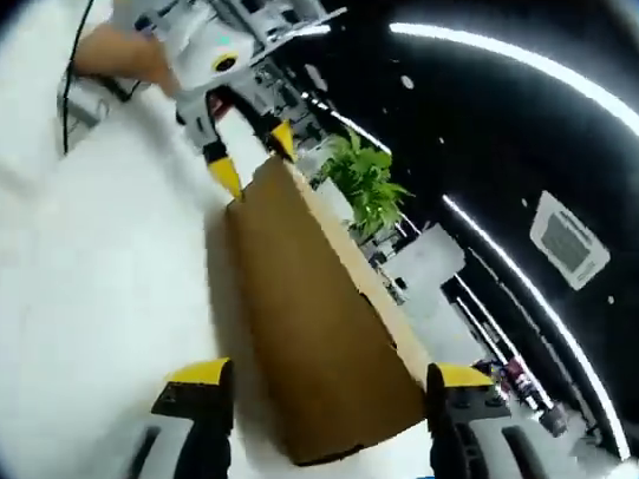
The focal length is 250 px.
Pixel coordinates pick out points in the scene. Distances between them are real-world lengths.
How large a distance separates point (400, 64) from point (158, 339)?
366.8 cm

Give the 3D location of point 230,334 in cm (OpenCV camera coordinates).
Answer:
(-6.3, 6.6, 15.9)

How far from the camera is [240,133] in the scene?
0.716m

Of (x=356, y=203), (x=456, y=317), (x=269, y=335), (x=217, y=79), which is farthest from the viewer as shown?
(x=456, y=317)

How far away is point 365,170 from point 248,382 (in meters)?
0.726

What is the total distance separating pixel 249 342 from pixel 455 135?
347.6 cm

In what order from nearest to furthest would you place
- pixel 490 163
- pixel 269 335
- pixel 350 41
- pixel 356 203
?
pixel 269 335
pixel 356 203
pixel 490 163
pixel 350 41

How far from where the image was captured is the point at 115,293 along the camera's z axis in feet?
0.313

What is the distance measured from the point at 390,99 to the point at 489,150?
1.970 meters

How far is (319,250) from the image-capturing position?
180 millimetres

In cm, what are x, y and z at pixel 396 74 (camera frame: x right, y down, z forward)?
(108.6, -239.6, 289.5)

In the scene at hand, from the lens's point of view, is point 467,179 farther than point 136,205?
Yes

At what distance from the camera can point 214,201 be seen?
0.275m

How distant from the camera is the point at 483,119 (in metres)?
2.039

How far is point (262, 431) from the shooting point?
0.112m

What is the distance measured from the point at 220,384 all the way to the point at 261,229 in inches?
6.62

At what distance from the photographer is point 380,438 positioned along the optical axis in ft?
0.321

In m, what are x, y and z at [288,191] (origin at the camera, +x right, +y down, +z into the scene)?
(-0.029, -0.045, 0.232)

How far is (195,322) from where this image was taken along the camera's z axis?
13.7cm

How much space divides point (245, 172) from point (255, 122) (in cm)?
23.8

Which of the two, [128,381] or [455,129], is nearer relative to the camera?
[128,381]

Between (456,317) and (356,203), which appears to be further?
(456,317)

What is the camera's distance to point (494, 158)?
2280mm
